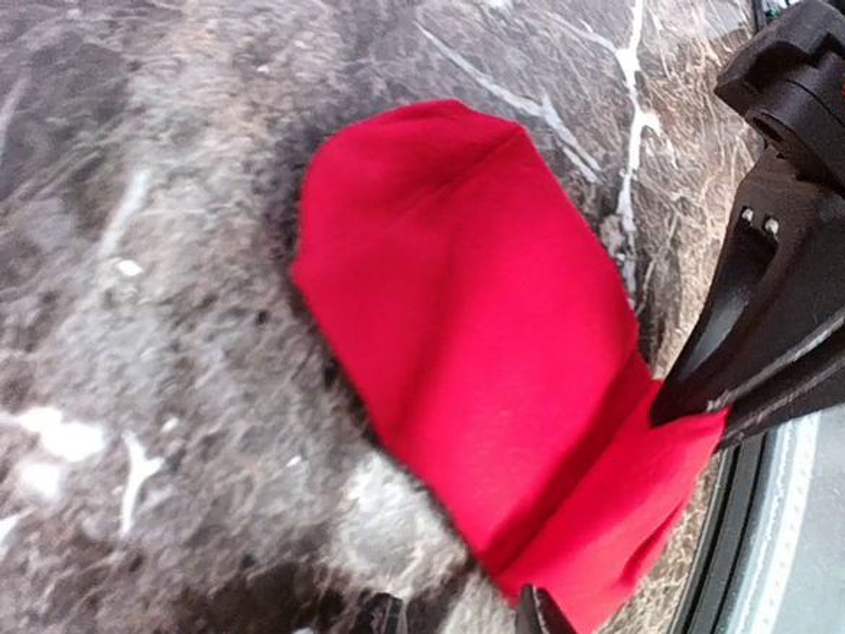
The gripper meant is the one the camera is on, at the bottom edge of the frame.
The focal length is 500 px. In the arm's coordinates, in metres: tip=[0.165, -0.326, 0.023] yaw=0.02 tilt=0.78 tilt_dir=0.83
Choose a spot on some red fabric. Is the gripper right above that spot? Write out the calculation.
Red fabric: at (467, 296)
Going straight down, the gripper lands at: (426, 588)
Offset right in the picture ≈ 0.006 m
Offset up in the picture ≈ 0.064 m
Picture right, in the arm's axes = (cos(yaw), sin(yaw)) = (cos(0.02), sin(0.02)) = (1.000, 0.020)
Picture up, in the arm's axes = (-sin(yaw), cos(yaw)) = (-0.020, 1.000)
Move = offset right × picture right + offset up × picture up = 0.006 × (1.000, 0.020) + 0.064 × (-0.020, 1.000) = (0.005, 0.064) m
Target = tip + move = (0.165, -0.326) + (0.005, 0.064) = (0.170, -0.262) m
Distance to move = √(0.005² + 0.064²) = 0.064 m
Lined up (within 0.02 m)? 0.064 ≥ 0.02, so no
